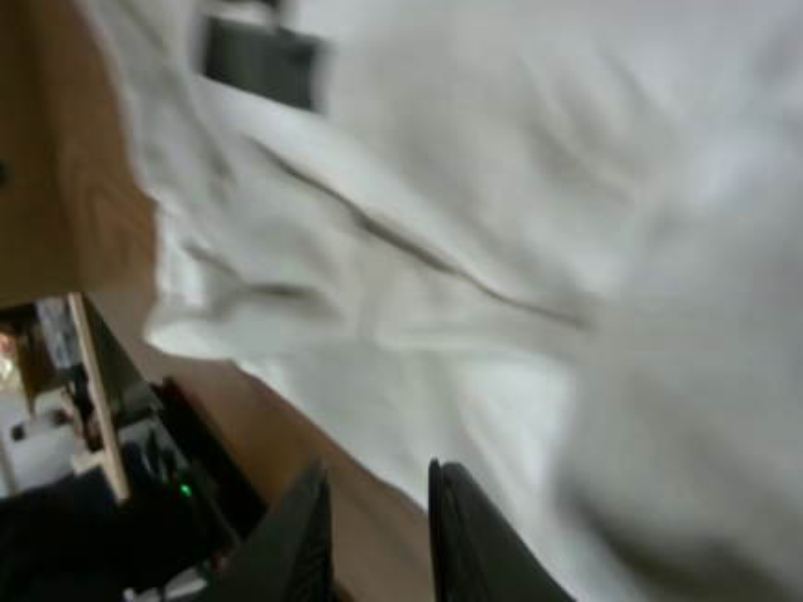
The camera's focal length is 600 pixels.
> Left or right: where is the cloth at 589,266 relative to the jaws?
right
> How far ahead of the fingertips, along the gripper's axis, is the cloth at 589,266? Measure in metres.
0.04
